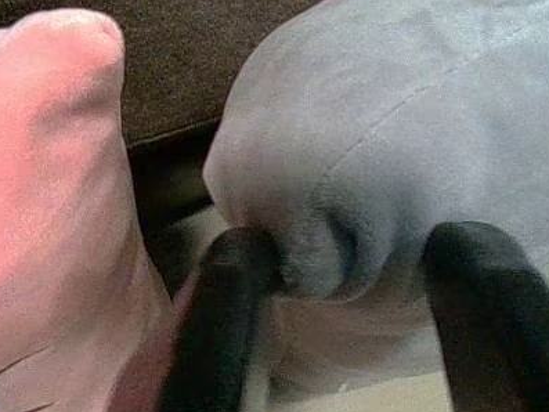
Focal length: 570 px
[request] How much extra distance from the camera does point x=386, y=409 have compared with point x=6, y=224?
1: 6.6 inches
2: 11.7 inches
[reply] 2
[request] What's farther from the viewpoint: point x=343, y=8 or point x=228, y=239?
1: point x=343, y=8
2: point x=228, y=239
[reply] 1
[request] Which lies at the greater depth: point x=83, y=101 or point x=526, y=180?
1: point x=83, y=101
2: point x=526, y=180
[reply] 1
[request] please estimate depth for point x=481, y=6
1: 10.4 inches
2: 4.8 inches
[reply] 2
